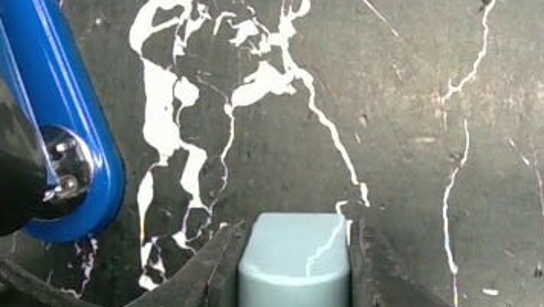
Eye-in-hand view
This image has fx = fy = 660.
Prompt: Using depth, how far is point [52, 22] from point [365, 60]? Report lengths in cm.
Response: 9.3cm.

Prompt: what is distance between point [274, 38] and point [541, 171]
Report lengths in cm.
Response: 8.8cm.

Prompt: Find the distance between point [66, 210] and the camera. Report lengths in cm.
Response: 20.0cm.

Prompt: Is it more than 10cm from the camera to point [274, 38]? Return a boolean.
Response: True

Prompt: What's the distance from my viewpoint to point [541, 171]? Report lengths in cm.
Response: 18.4cm.

Prompt: Need depth of point [373, 223] from the camera. Report lengths in cm.
Response: 19.2cm.

